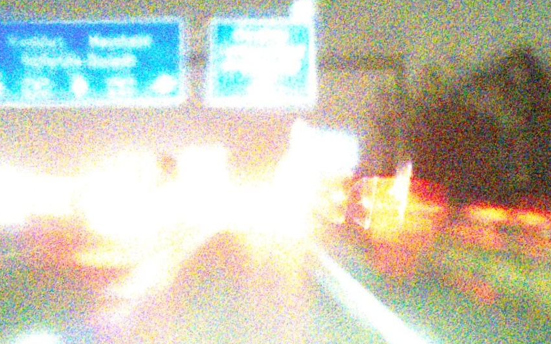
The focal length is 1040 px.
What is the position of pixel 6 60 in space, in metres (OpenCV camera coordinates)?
(-11.85, -4.68, 46.01)

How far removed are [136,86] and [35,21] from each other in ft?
17.2

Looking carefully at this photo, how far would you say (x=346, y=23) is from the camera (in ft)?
152

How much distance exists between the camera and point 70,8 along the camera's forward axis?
45970 mm

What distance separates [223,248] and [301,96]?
729 cm

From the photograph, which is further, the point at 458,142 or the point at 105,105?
the point at 105,105

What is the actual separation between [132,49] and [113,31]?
1.14m

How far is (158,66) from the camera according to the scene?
46.1 meters

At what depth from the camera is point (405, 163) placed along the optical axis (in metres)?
46.5

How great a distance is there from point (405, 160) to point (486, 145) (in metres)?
5.51

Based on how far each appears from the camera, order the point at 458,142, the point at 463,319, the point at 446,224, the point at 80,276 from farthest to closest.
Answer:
1. the point at 80,276
2. the point at 458,142
3. the point at 446,224
4. the point at 463,319

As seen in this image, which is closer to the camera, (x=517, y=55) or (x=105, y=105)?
(x=517, y=55)

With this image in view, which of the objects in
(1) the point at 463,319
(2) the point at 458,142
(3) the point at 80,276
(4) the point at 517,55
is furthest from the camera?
(3) the point at 80,276

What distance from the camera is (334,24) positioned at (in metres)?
46.1

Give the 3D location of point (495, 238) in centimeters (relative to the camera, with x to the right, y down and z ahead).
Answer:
(450, 129, 2119)

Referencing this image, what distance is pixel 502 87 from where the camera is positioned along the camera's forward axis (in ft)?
127

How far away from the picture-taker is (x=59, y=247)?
150 ft

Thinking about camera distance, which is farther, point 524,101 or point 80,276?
point 80,276

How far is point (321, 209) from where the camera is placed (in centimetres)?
4621

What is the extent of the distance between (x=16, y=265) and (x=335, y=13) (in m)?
17.6

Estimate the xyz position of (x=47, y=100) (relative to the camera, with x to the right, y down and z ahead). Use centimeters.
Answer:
(-1003, -299, 4602)

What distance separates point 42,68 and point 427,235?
74.6 ft

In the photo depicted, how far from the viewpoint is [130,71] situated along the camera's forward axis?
46.1 meters
